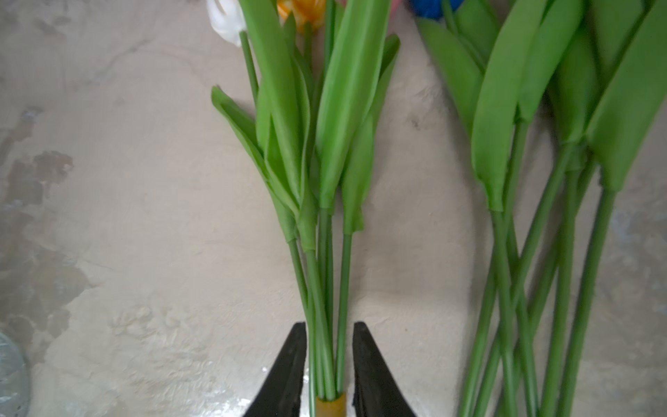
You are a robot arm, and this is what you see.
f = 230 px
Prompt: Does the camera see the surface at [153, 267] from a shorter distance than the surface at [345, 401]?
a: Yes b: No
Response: b: No

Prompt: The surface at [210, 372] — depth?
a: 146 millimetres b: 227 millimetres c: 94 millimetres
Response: a: 146 millimetres

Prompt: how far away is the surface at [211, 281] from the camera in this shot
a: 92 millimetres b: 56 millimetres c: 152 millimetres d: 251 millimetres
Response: c: 152 millimetres

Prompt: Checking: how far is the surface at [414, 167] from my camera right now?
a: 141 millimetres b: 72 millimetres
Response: a: 141 millimetres

